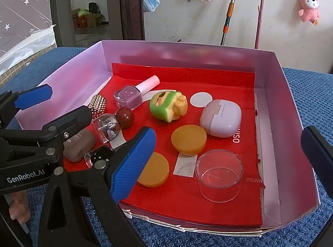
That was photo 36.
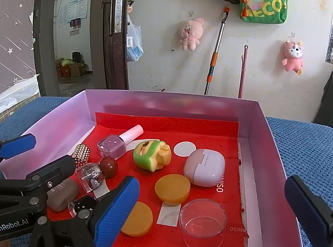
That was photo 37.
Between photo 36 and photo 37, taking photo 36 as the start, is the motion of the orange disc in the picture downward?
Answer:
yes
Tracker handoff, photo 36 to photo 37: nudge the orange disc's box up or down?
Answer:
down
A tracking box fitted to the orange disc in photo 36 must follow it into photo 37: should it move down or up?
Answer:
down
